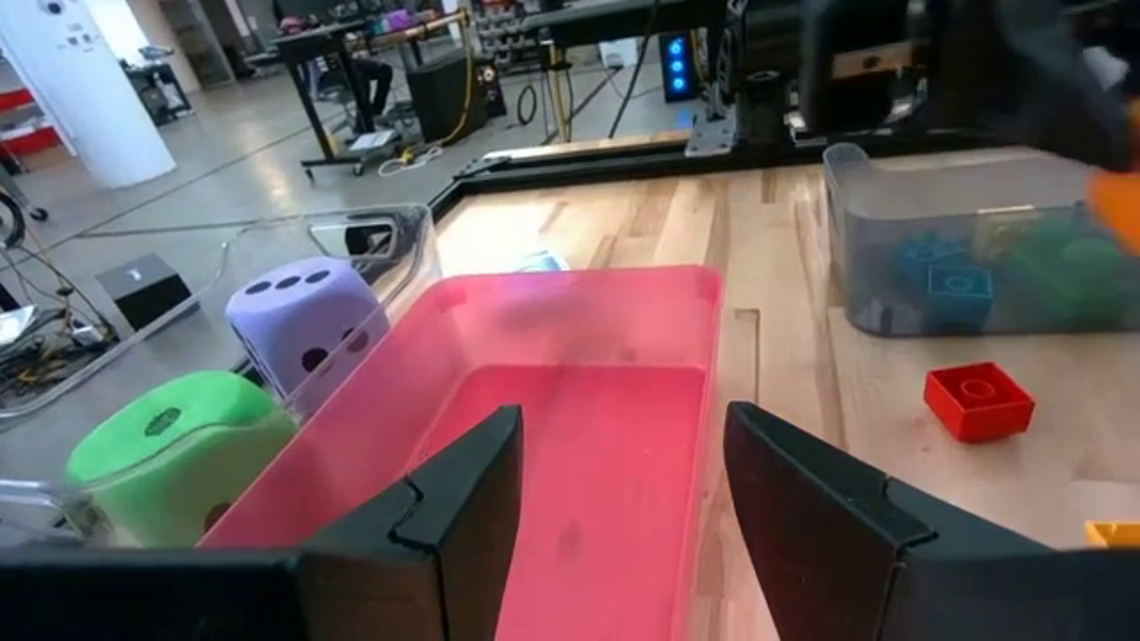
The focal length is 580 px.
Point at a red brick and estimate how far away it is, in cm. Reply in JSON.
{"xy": [978, 399], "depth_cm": 26.6}
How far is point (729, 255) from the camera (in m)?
0.473
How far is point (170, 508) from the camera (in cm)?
23.3
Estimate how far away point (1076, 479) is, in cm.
24.4
